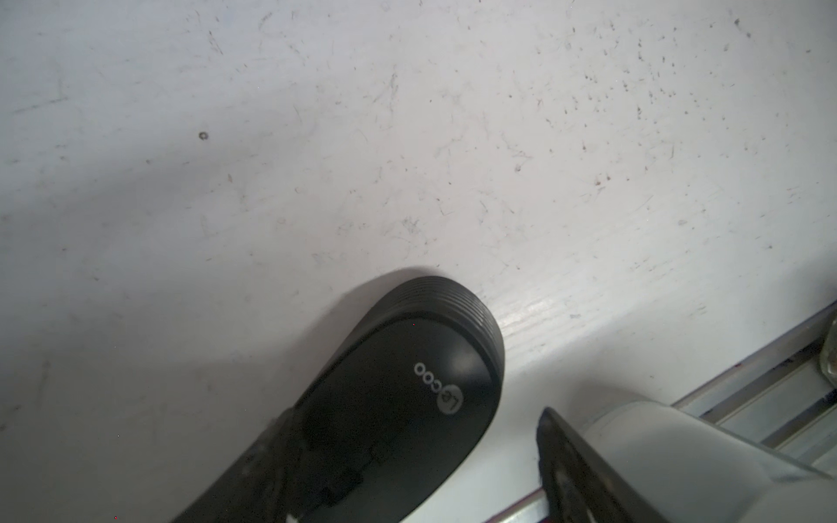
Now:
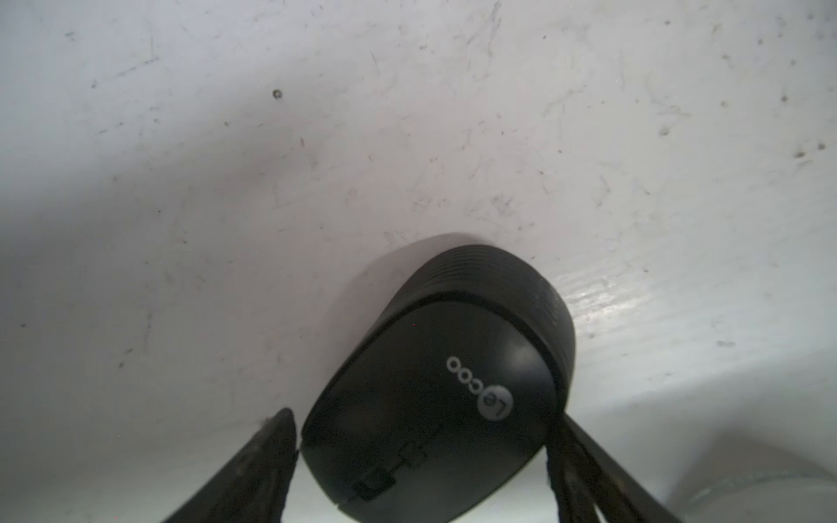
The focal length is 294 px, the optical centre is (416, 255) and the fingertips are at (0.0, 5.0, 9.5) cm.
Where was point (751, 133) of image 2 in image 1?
[569, 170]
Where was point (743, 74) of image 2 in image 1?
[559, 132]
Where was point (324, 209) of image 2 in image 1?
[254, 237]
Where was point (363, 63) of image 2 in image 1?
[287, 113]
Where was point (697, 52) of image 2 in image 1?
[530, 116]
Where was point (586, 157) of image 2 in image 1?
[468, 187]
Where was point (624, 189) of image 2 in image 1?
[497, 210]
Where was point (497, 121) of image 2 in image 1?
[401, 161]
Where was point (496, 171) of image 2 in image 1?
[404, 199]
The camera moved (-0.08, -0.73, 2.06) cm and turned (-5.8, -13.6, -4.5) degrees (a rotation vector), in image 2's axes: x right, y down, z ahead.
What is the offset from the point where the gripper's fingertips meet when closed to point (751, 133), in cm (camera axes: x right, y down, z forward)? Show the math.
Same point in image 1: (569, 170)
Lens distortion: small
With the camera's turn undone = (569, 170) rotated by (5.8, 13.6, 4.5) degrees = (691, 136)
Parallax in x = 691 - 751 = -60 px
Pixels from centre = 691 - 416 = 275 px
Depth = (focal length * move right - pixels from centre * move ahead) / parallax = (294 * (-0.08) - 275 * 2.06) / (-60) = (-23.52 - 566.5) / (-60) = -590.02 / (-60) = 9.8 cm
Right of the camera: about 11.3 cm
Down from the camera: about -3.8 cm
From the fingertips = (right, down, depth) - fingertips = (11.3, -3.8, 9.8) - (0.0, 5.0, 9.5) = (11.3, -8.8, 0.3) cm
Between the fingers? no
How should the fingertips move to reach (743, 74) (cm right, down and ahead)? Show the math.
Same point in image 1: (559, 132)
Lens distortion: small
With the camera's turn undone = (559, 132) rotated by (5.8, 13.6, 4.5) degrees = (684, 87)
Parallax in x = 684 - 743 = -59 px
Pixels from centre = 684 - 416 = 268 px
Depth = (focal length * move right - pixels from centre * move ahead) / parallax = (294 * (-0.08) - 268 * 2.06) / (-59) = (-23.52 - 552.08) / (-59) = -575.6 / (-59) = 9.8 cm
Right of the camera: about 10.9 cm
Down from the camera: about -5.6 cm
From the fingertips = (right, down, depth) - fingertips = (10.9, -5.6, 9.8) - (0.0, 5.0, 9.5) = (10.9, -10.6, 0.3) cm
Between the fingers? no
